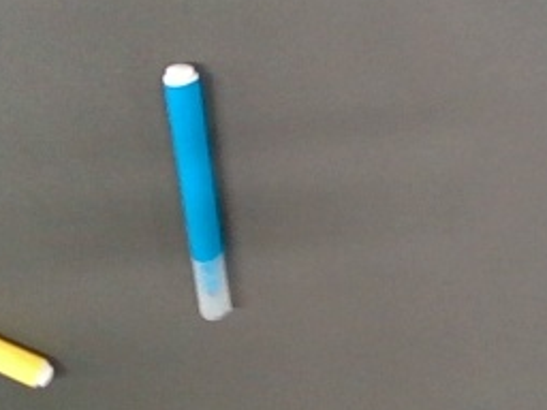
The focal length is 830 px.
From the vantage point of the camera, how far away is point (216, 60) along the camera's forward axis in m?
0.36

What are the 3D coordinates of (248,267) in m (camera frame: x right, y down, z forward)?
(-0.011, 0.031, 0.418)

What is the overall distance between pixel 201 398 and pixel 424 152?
0.643 ft

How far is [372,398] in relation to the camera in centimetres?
44.9

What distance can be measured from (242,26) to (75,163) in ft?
0.36

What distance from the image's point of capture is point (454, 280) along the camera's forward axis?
402 millimetres

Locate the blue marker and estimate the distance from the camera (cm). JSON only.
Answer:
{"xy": [195, 180], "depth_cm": 38.5}

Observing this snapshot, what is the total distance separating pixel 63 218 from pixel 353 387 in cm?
17.5

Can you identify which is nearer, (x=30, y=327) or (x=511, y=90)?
(x=511, y=90)

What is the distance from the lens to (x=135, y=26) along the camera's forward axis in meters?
0.36

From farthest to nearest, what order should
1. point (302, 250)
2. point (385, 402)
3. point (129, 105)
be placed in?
point (385, 402) > point (302, 250) > point (129, 105)

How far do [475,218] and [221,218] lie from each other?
122 millimetres

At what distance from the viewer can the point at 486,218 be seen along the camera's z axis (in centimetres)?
38.1

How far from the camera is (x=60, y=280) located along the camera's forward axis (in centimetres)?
44.1

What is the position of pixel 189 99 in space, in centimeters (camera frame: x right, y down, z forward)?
(-3.6, -4.6, 36.5)

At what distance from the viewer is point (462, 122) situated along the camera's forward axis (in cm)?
35.9

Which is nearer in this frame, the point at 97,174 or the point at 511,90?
the point at 511,90

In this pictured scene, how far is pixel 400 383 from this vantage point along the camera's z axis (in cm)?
44.0
